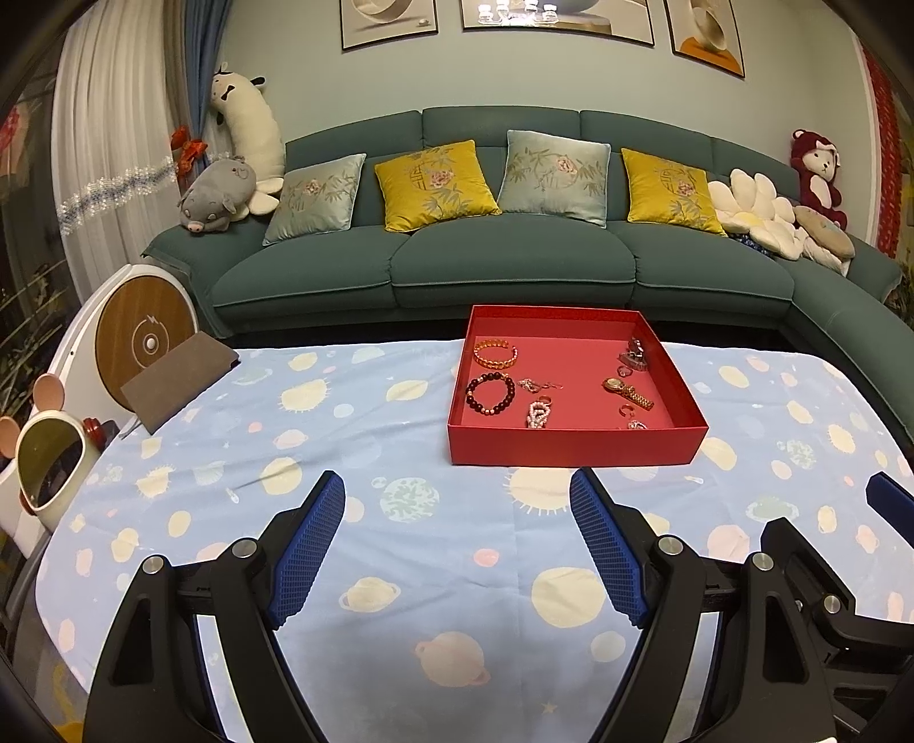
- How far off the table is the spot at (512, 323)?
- 2.2 cm
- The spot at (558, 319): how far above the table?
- 2.9 cm
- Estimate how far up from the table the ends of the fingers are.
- 14.6 cm
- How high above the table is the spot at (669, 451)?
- 2.1 cm
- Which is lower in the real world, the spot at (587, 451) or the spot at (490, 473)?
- The spot at (490, 473)
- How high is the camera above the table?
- 25.3 cm
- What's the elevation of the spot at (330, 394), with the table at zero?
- 0.0 cm
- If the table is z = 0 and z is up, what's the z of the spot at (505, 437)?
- 3.9 cm
